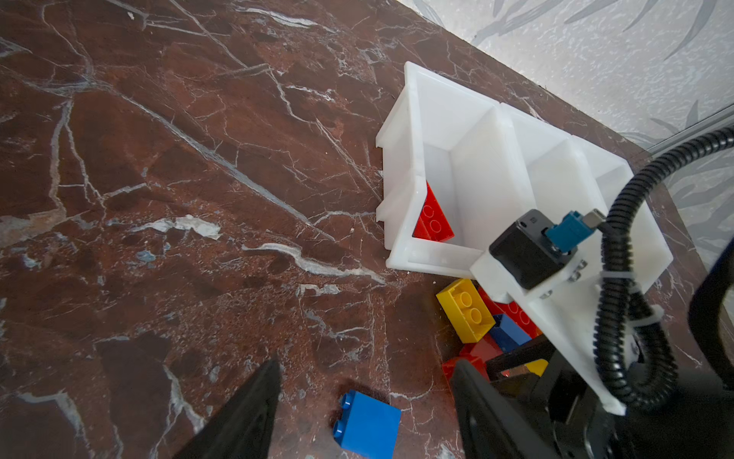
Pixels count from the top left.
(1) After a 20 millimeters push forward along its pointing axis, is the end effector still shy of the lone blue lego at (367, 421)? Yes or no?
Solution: yes
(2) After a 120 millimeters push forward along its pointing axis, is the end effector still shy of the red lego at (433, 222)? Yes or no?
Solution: yes
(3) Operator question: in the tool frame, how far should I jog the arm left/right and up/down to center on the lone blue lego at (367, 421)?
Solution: Shift 0.2 centimeters to the right and 10.7 centimeters down.
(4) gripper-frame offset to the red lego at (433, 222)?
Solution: Measured from the fingertips in the end effector's frame, the red lego at (433, 222) lies 7.2 centimeters to the right, 2.6 centimeters down and 17.6 centimeters forward.
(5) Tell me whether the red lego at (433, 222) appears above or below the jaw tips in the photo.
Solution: The red lego at (433, 222) appears above the jaw tips in the photo.
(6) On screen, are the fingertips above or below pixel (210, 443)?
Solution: The fingertips appear above pixel (210, 443) in the frame.
